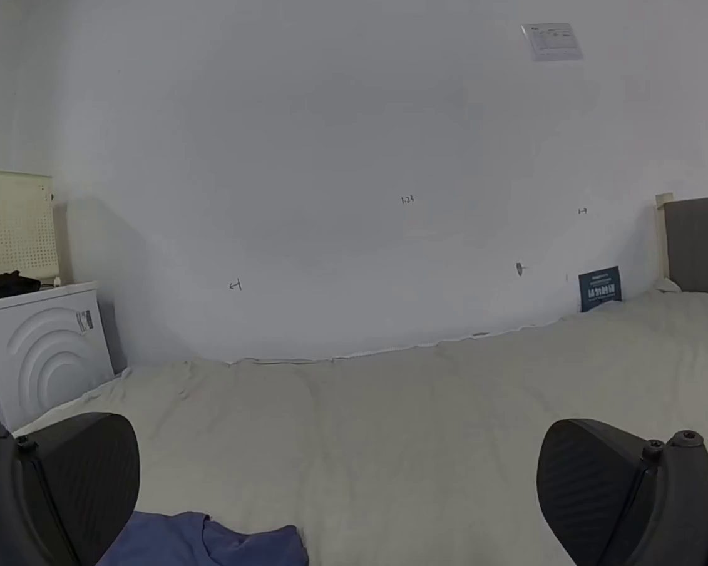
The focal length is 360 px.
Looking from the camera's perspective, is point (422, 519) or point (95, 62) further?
point (95, 62)

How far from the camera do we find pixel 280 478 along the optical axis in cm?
44.0

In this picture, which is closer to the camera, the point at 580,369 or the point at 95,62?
the point at 580,369

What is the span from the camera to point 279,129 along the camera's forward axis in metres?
0.850

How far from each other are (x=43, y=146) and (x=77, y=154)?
195 mm

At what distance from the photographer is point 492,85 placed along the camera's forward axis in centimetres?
80.6

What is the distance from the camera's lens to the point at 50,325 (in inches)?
29.88

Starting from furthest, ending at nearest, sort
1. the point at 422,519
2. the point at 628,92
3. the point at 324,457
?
the point at 628,92, the point at 324,457, the point at 422,519

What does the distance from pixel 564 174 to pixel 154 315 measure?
123.4cm

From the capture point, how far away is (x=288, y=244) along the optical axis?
89.9cm

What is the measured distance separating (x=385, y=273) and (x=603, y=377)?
560 millimetres

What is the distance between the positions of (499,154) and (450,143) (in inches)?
5.34

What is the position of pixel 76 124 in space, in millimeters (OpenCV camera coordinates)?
(-921, -495, 856)

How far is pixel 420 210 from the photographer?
0.871 meters

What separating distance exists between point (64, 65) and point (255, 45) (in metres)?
0.769

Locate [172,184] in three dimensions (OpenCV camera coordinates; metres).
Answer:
(-0.508, -0.267, 0.885)

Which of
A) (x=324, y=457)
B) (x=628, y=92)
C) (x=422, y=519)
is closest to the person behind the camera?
(x=422, y=519)

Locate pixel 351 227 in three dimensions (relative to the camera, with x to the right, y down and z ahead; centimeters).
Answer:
(-0.6, -13.9, 88.5)

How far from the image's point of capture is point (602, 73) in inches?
30.52

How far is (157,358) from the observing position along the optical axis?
0.975m

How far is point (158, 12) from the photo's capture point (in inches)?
31.27

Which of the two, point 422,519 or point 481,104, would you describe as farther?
point 481,104

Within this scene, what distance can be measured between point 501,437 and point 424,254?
0.521 m
